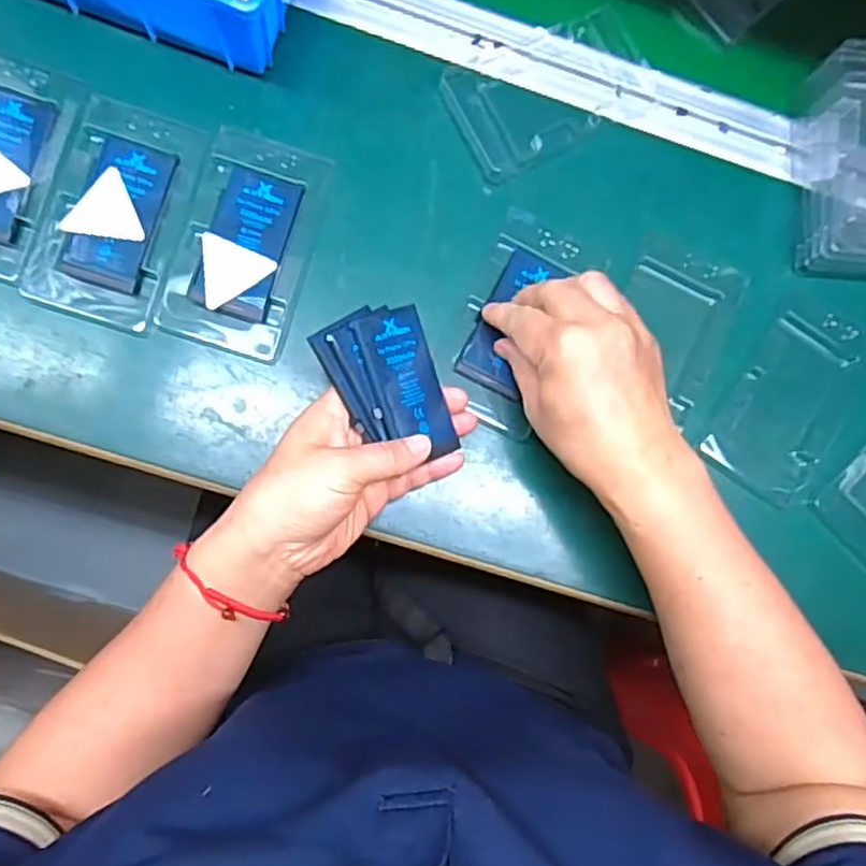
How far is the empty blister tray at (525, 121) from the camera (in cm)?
42.9
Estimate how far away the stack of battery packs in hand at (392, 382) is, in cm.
37.5
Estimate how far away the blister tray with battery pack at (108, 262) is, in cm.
39.5
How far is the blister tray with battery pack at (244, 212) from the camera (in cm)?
40.2
